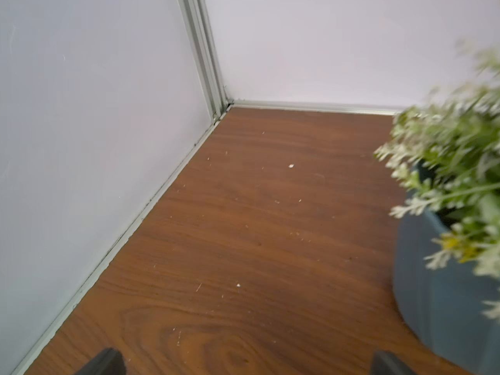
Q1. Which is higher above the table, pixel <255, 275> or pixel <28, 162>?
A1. Pixel <28, 162>.

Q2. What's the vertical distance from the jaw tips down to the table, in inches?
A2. 5.2 inches.

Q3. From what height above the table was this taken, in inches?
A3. 9.3 inches.

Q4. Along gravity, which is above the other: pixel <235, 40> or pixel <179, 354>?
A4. Pixel <235, 40>.

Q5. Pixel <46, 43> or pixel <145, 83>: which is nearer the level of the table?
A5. Pixel <145, 83>.

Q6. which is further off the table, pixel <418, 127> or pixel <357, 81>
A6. Pixel <418, 127>.

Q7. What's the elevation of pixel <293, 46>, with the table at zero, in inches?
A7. 3.5 inches.

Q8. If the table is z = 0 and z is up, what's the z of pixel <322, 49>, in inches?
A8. 3.3 inches.

